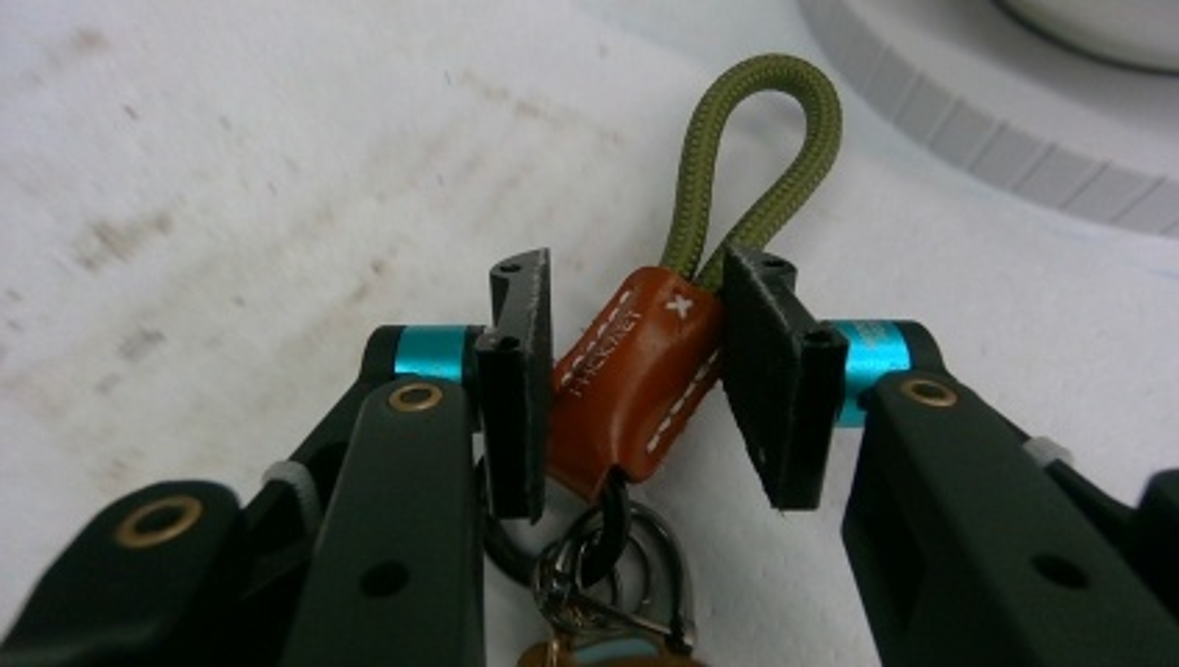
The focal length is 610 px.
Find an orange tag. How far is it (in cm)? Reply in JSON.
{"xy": [635, 373], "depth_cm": 9.4}
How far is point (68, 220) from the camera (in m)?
0.141
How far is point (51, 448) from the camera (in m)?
0.116
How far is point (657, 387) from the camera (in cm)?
9.5
